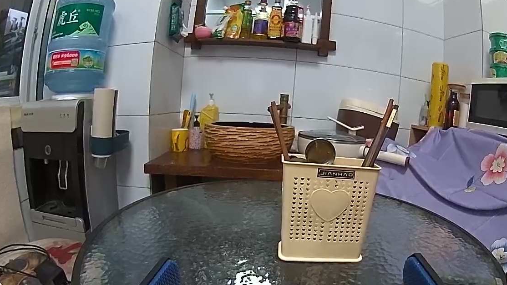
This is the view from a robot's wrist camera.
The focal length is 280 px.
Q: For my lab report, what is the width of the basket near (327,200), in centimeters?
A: It measures about 13.1 centimeters.
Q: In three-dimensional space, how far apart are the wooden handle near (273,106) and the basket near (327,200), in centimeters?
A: Estimated: 16.8 centimeters.
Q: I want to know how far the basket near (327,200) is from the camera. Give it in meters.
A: That's 0.393 meters.
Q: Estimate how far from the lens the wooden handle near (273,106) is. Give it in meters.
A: That's 0.428 meters.
